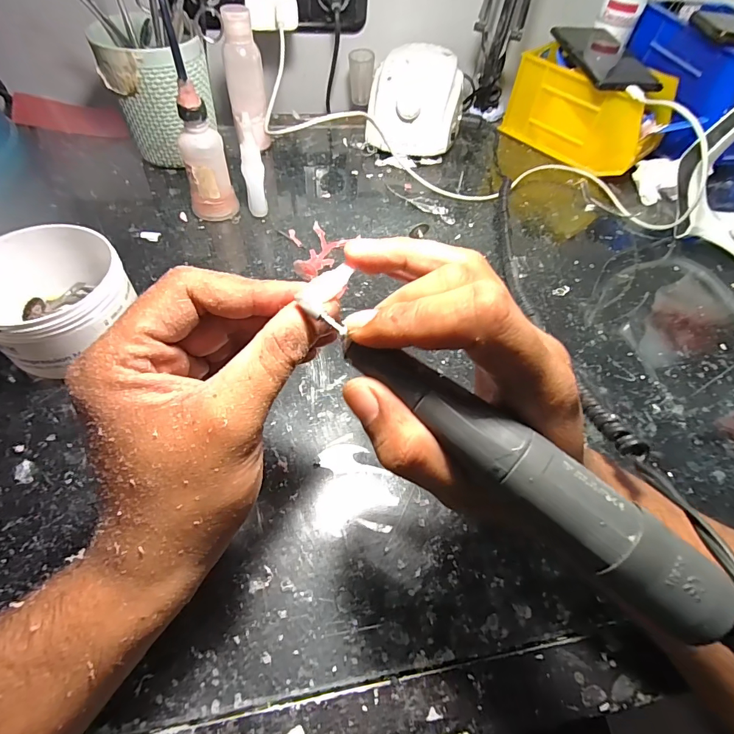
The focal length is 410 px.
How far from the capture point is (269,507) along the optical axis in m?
0.24

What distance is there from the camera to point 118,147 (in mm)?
451

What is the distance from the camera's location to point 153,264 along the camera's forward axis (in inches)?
13.78

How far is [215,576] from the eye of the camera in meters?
0.22

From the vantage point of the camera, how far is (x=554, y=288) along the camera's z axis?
37.7 cm

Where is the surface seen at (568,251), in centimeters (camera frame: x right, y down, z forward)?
(20.2, -11.6, 40.8)

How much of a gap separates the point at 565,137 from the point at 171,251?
46.3 cm

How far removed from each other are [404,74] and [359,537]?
0.47 m

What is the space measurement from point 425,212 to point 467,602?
353 millimetres

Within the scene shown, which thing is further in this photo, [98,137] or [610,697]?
[98,137]

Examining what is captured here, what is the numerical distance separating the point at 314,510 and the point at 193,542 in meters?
0.10

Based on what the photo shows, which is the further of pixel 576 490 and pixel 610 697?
pixel 610 697

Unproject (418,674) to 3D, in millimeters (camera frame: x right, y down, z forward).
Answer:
(26, 156, 207)

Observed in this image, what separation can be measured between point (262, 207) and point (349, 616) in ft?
1.15

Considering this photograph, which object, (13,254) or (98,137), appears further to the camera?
(98,137)

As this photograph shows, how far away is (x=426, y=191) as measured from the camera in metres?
0.44

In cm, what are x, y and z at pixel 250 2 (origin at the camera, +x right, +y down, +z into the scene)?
(-11.5, -35.9, 40.2)

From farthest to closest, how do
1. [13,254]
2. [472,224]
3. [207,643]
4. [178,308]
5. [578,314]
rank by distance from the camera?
[472,224] → [578,314] → [13,254] → [207,643] → [178,308]

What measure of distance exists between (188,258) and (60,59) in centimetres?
32.1

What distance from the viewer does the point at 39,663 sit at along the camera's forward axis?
13.7cm

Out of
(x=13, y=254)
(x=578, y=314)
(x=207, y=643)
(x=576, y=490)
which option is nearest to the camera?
(x=576, y=490)

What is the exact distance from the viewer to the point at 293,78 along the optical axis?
0.52 metres

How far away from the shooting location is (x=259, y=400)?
6.02 inches
